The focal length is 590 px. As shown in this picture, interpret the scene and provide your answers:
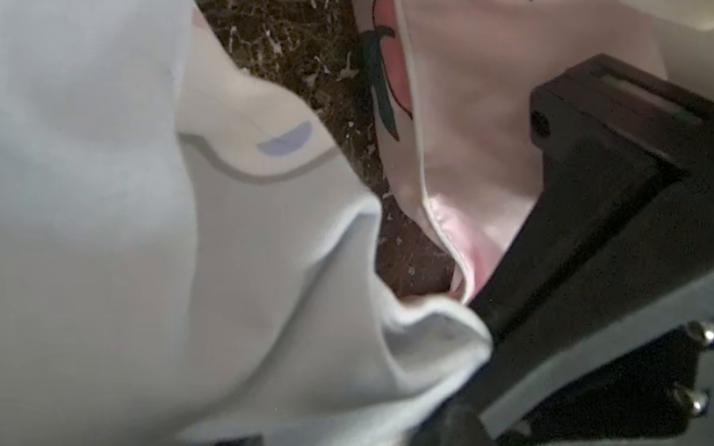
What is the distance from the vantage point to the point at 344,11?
0.758 feet

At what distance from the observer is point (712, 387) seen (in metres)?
0.139

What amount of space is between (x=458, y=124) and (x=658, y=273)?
0.101 m

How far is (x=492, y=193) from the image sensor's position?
22.0cm

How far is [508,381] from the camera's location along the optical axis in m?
0.128

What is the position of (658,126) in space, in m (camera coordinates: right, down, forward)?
(0.074, -0.023, 0.144)

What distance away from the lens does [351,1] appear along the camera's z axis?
0.233 metres

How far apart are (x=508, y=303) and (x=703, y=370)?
44 mm

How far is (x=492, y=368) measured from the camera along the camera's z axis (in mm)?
131

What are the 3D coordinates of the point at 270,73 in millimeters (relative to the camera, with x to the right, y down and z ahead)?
(-31, -52, 208)

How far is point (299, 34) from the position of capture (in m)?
0.216

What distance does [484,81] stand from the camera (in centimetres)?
20.0

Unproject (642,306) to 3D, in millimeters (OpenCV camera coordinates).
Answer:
(56, 14, 122)

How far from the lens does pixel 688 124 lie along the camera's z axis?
0.143 metres

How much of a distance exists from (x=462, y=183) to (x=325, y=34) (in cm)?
7.6
